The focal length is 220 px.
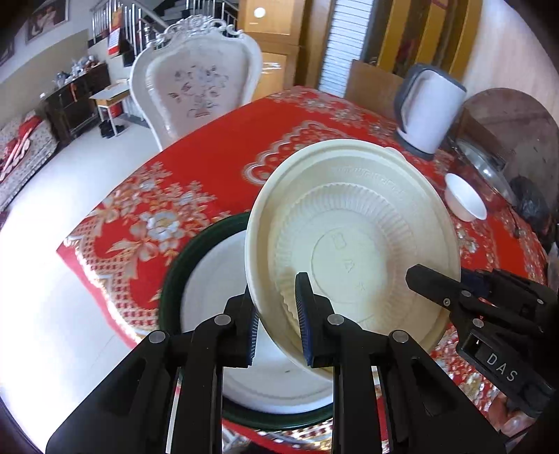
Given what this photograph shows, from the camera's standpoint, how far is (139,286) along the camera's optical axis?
207 millimetres

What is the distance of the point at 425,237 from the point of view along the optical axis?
5.41 inches

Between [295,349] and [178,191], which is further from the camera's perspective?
[178,191]

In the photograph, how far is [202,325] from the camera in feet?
0.242

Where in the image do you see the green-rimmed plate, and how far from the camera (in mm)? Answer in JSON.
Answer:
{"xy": [210, 297], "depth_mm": 149}

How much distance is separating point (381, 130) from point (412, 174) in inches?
19.31

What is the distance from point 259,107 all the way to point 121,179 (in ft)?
4.731

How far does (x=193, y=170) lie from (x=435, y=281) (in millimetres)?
350

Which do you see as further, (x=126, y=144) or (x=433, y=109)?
(x=126, y=144)

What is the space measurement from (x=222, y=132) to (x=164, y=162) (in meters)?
0.138

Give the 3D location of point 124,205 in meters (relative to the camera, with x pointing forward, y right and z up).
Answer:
(0.270, -0.233, 0.035)

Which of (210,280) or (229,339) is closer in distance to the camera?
(229,339)

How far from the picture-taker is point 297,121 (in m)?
0.467

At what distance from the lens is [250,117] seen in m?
0.453

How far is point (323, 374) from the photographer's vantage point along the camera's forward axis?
0.088 meters

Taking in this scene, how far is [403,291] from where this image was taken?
0.139m

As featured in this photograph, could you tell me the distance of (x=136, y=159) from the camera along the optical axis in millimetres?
1486

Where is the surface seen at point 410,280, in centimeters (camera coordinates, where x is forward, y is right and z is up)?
(12.5, 9.2, -3.6)
